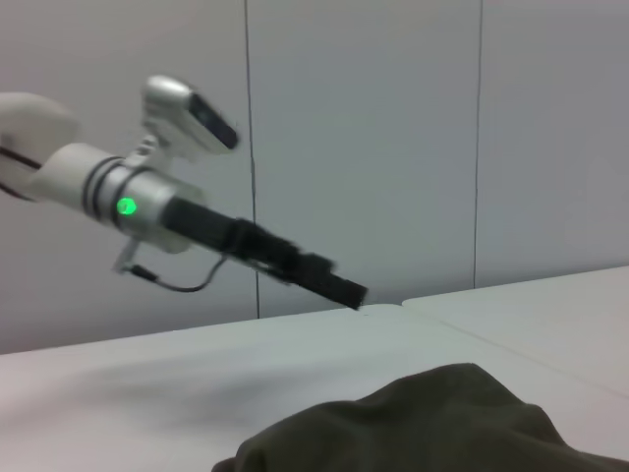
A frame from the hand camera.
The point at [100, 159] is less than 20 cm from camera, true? no
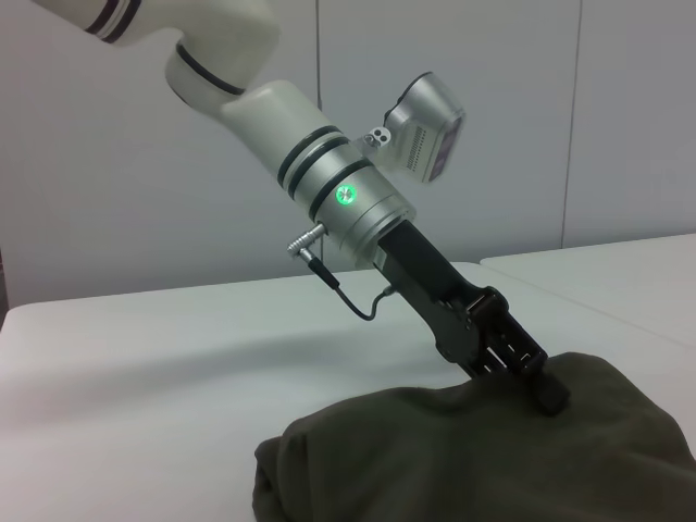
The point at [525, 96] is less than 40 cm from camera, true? no
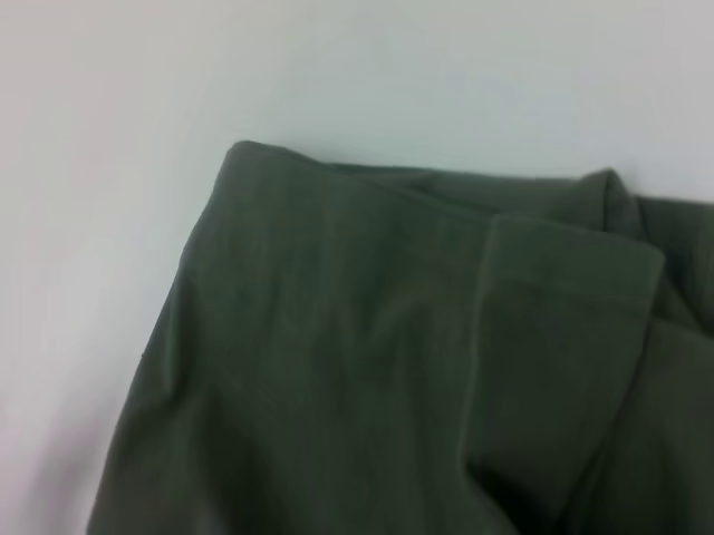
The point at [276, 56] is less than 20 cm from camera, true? no
